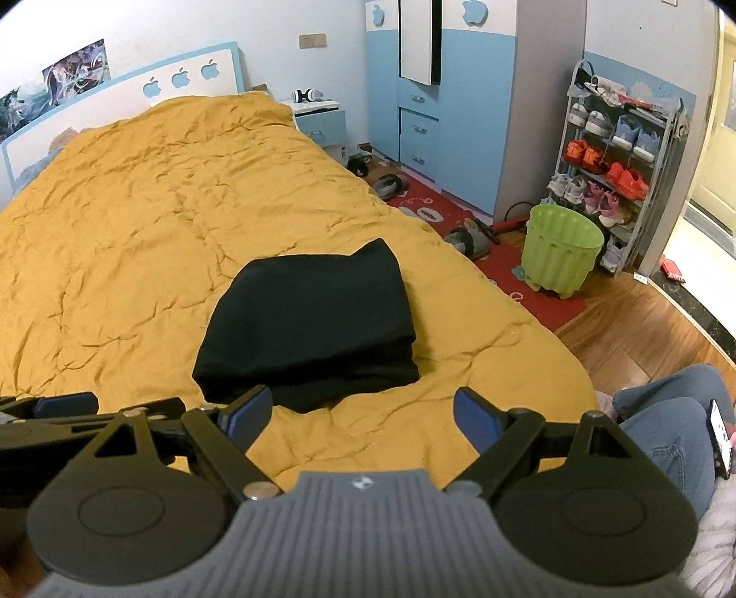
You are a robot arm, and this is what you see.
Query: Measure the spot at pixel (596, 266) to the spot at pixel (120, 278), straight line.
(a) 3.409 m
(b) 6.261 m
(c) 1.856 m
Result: c
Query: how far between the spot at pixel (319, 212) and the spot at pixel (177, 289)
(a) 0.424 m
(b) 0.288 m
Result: b
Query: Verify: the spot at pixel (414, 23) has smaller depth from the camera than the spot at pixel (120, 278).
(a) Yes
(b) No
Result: b
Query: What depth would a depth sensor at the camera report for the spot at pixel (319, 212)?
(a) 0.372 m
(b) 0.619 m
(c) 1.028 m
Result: b
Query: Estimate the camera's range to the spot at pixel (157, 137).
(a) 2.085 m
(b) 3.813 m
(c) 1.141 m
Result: c
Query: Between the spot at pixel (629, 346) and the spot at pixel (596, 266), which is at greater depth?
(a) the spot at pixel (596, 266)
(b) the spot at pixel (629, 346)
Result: a
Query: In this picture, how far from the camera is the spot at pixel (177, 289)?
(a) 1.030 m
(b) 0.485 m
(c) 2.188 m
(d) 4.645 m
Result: b
